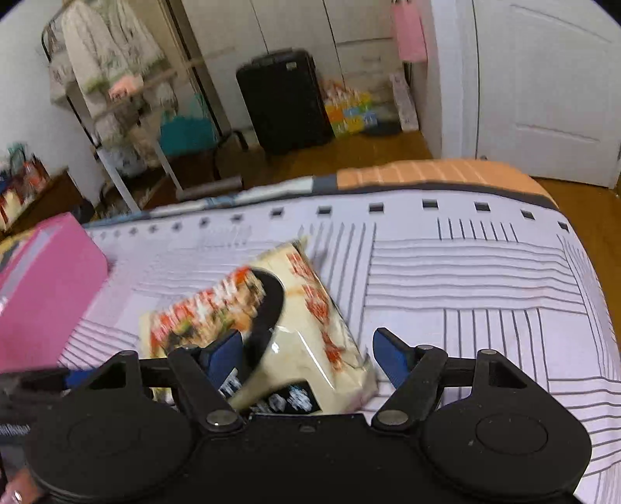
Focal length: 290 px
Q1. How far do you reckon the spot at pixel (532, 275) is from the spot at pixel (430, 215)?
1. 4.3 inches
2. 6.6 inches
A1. 1

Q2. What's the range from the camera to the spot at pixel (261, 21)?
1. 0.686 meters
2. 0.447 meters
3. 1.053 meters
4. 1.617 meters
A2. 3

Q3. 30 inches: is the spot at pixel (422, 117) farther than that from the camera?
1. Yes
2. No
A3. 1

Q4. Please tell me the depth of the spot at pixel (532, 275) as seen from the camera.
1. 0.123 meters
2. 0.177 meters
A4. 2

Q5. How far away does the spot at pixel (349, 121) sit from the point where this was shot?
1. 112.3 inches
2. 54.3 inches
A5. 2

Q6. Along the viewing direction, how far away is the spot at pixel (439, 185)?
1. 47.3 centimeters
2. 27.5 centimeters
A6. 2

